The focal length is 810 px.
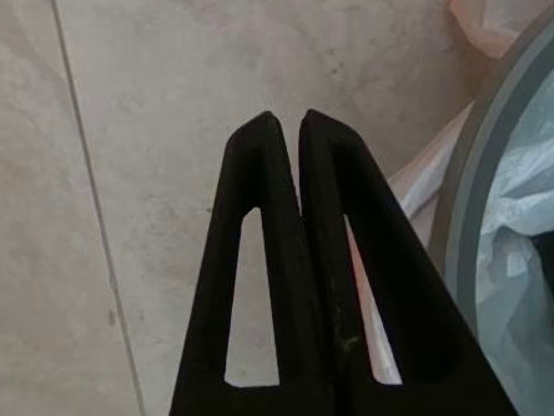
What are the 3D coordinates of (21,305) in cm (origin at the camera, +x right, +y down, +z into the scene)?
(-18.2, 6.9, 57.0)

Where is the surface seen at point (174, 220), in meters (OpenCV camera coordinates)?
(-0.074, 0.009, 0.574)

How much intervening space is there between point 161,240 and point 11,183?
0.377 ft

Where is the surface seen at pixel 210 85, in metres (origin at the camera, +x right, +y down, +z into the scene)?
(-0.048, -0.087, 0.571)

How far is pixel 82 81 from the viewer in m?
0.570

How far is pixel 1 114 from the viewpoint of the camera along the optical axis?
569mm

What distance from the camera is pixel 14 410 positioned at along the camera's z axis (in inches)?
22.36

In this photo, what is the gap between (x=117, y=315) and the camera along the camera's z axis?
1.874 ft

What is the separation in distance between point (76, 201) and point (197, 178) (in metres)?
0.088

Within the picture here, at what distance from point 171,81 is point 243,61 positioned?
5.3 centimetres

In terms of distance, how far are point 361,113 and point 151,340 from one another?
218mm

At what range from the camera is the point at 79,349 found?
57.0 cm

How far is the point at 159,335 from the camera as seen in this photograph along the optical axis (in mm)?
574

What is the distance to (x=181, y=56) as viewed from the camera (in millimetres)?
570

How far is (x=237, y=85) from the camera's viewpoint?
1.874ft

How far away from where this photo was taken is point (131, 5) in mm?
570

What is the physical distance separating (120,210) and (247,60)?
0.456 feet
